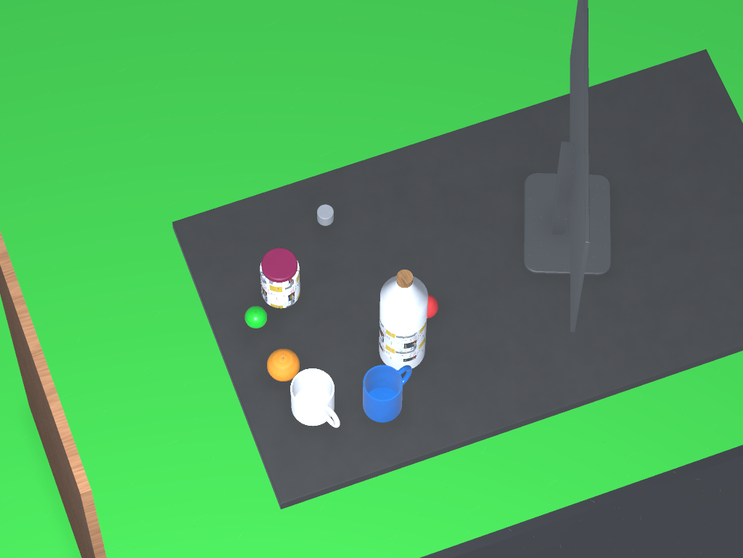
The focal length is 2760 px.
> Give me the range from the camera to the bottle at pixel column 403, row 320.
Looks like 5.07 m.
> Estimate depth: the point at column 382, row 349.
The camera is 5.23 m from the point at column 382, row 349.
> The point at column 111, row 84: how much farther than the cylinder at pixel column 325, row 214?
Something like 0.89 m.
> Estimate how far from the lens the mug at pixel column 313, row 398 is.
I'd estimate 5.23 m.
> Between the ball at pixel column 255, row 317 and the bottle at pixel column 403, row 320, how far is it?
I get 0.34 m.
> What depth does the camera see the ball at pixel column 255, row 317 at?
Depth: 5.27 m.
